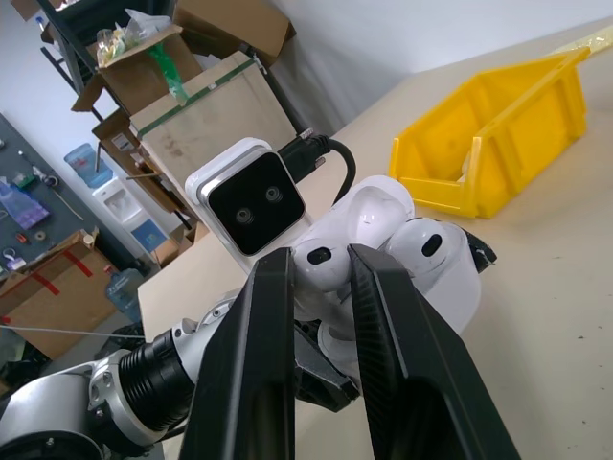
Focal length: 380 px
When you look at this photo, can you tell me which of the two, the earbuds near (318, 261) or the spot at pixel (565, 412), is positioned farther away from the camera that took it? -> spot at pixel (565, 412)
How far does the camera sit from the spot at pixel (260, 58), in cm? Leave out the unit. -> 115.2
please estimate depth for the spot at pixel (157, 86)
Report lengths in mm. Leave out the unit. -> 1044
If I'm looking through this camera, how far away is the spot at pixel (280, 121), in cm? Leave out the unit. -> 119.6
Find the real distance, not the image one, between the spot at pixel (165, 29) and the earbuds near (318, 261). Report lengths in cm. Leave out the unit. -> 110.9
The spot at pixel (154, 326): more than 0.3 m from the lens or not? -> yes
